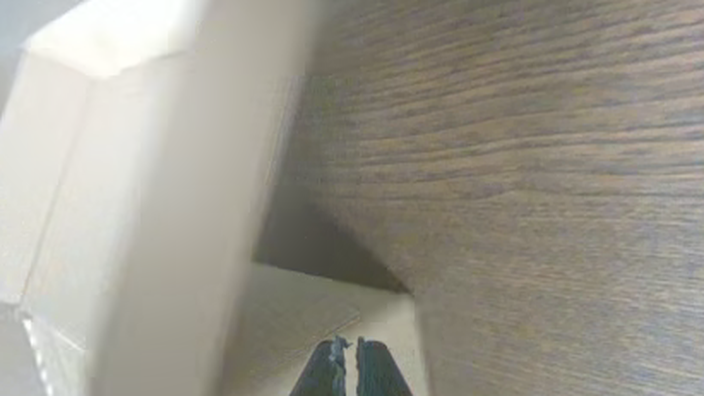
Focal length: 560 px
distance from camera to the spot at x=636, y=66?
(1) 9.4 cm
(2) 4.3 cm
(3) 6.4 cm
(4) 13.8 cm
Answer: 4
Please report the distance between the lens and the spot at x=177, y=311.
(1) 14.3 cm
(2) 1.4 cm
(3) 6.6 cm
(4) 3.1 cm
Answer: 1
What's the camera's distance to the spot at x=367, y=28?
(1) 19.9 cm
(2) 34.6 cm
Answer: 1
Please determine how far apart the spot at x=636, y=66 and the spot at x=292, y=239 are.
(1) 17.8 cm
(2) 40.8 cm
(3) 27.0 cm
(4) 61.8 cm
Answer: 1
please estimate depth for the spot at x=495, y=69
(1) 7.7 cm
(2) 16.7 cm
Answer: 2
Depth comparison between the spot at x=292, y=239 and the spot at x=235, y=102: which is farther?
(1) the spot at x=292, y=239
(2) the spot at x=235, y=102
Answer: 1
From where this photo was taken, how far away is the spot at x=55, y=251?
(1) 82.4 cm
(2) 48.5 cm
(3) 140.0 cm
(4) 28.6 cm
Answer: 4
